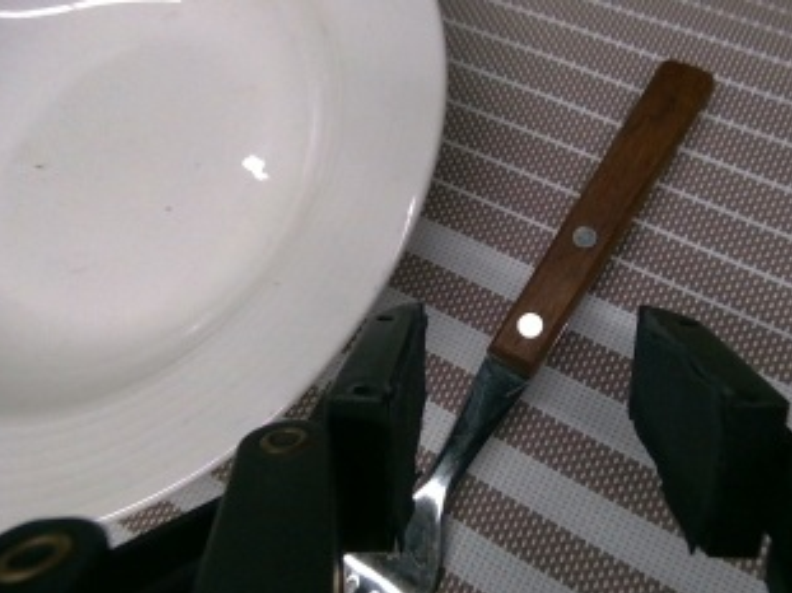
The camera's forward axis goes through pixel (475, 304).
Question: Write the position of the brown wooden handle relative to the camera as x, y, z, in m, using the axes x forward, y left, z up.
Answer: [0.159, -0.057, 0.059]

